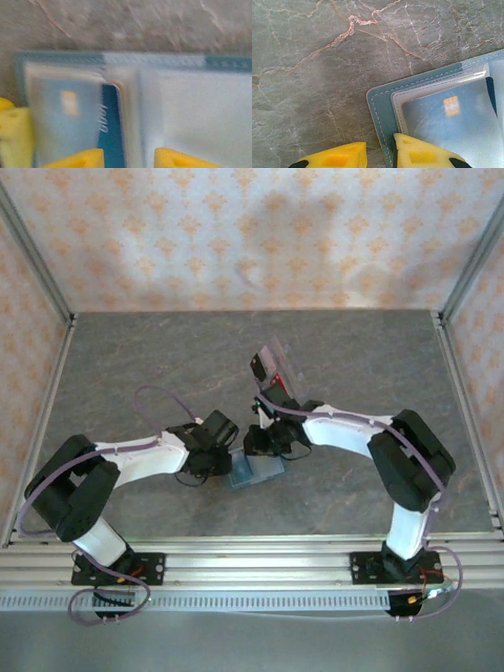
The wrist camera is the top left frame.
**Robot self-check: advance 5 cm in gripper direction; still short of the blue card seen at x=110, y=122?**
nope

